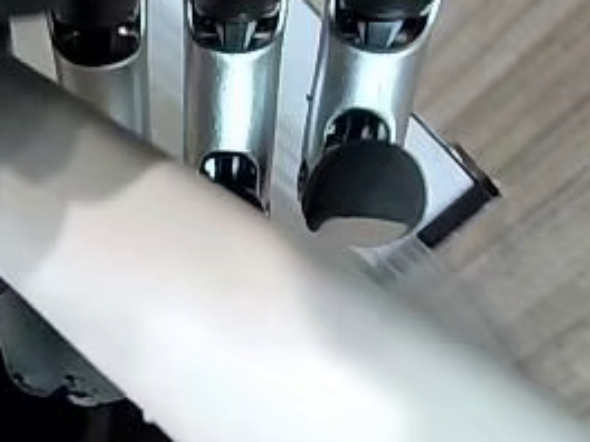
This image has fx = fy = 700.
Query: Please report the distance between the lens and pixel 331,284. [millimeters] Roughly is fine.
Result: 69mm
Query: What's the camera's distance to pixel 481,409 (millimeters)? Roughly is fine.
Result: 62mm
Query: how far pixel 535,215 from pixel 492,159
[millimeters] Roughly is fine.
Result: 150mm
